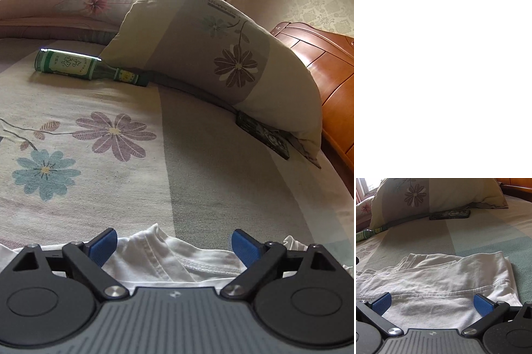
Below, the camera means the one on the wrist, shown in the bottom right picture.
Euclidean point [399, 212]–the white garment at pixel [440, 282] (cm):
48.2
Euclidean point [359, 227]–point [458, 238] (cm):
85.2
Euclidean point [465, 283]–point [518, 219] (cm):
31.4
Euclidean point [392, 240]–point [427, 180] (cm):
31.8
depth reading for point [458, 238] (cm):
30.6
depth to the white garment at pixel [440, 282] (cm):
18.7
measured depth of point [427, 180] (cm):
47.7
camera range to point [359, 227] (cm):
78.9
